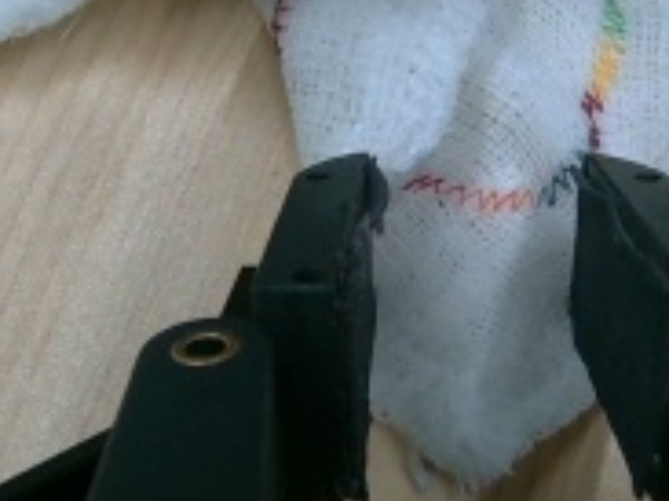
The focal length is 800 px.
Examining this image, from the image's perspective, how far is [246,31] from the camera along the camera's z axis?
0.128 meters

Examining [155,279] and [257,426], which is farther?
[155,279]

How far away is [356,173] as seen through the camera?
0.085m

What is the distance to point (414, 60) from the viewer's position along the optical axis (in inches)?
4.03

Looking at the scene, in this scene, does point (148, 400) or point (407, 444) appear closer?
point (148, 400)

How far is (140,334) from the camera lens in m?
0.115

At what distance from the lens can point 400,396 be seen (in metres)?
0.098

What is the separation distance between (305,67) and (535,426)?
2.17 inches

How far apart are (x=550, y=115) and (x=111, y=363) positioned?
0.227ft

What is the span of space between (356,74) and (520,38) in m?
0.023

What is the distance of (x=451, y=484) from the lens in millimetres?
102

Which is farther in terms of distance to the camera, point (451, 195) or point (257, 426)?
point (451, 195)

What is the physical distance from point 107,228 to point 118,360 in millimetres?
20

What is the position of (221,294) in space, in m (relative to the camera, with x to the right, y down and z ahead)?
(-0.016, 0.006, 0.115)

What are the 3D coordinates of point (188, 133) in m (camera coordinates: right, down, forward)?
(-0.022, -0.018, 0.124)

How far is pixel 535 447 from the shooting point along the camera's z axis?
0.100 metres

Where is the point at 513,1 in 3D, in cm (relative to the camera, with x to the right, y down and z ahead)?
(2.5, -3.4, 10.6)

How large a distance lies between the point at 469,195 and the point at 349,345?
0.042 meters

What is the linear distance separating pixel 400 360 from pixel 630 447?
33 mm

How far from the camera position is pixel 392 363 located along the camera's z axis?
99 millimetres

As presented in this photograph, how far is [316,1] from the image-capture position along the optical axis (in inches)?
4.22
